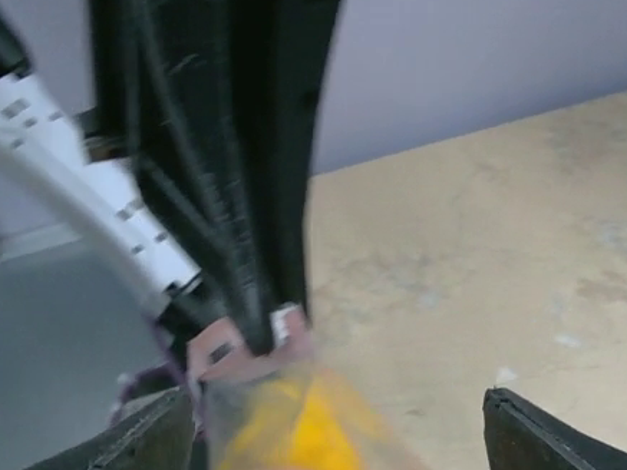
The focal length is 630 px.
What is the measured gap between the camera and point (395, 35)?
71.5 centimetres

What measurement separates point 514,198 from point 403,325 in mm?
214

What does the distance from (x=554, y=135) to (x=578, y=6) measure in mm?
153

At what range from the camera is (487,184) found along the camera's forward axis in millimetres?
714

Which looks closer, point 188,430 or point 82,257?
point 188,430

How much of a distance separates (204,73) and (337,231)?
20.64 inches

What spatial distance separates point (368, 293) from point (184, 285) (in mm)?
229

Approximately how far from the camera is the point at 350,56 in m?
0.717

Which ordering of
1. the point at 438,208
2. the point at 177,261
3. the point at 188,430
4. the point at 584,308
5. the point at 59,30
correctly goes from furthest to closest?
the point at 438,208
the point at 59,30
the point at 584,308
the point at 177,261
the point at 188,430

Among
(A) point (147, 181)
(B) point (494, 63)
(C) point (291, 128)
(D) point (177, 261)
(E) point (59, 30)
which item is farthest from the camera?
(B) point (494, 63)

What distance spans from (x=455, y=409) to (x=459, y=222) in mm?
228

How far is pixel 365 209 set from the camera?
714mm

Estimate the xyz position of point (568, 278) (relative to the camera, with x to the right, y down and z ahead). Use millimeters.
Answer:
(253, 43, 602)

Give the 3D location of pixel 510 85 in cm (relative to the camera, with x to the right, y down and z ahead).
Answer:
(25.1, -19.0, 79.6)

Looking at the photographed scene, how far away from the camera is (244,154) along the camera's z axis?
199 mm

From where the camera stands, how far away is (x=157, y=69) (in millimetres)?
170

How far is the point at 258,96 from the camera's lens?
18.9 centimetres

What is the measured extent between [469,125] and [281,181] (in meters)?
0.672

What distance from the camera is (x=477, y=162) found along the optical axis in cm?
74.4

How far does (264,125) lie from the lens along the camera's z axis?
0.192 m

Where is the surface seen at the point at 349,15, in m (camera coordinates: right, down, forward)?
(0.039, -0.235, 0.686)

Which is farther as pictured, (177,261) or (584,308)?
(584,308)

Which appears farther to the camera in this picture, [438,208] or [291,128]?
[438,208]
